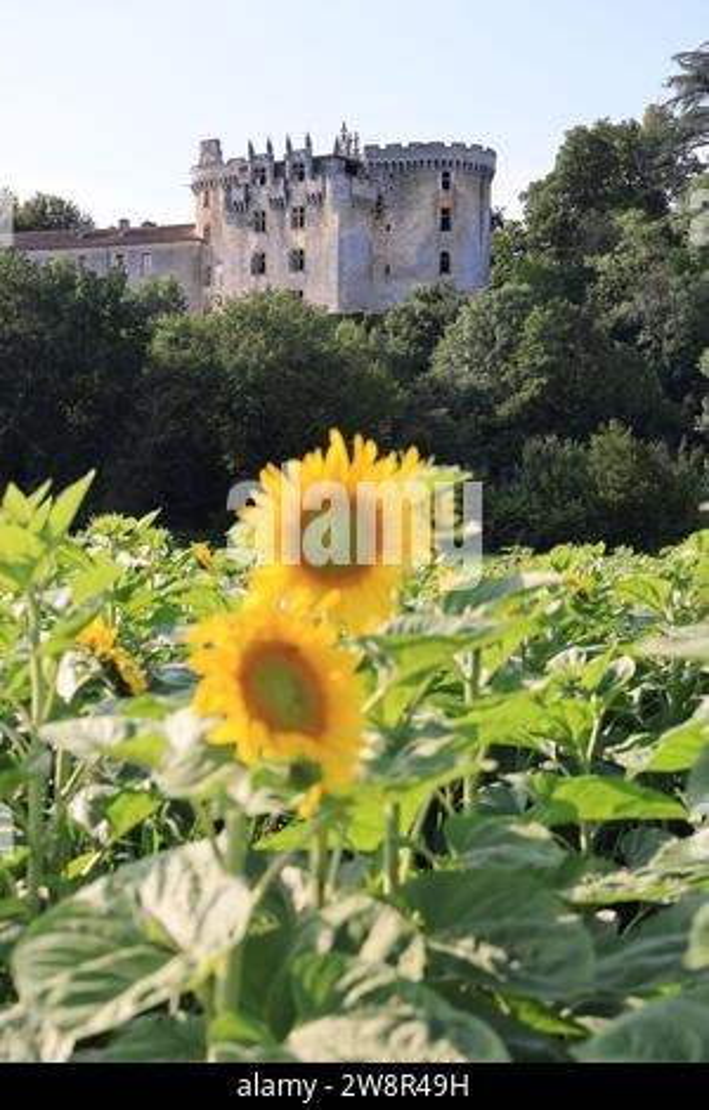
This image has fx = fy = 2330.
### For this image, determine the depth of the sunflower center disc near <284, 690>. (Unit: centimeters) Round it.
Somewhere near 208 centimeters.

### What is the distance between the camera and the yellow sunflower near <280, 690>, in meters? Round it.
Roughly 2.07 meters from the viewpoint.

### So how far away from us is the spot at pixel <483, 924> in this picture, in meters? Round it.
The camera is 2.18 meters from the spot at pixel <483, 924>.

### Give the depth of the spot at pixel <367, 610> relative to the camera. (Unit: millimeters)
Depth: 2299 millimeters.

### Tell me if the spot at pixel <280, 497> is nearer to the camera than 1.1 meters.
no

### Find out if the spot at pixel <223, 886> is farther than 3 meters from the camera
no

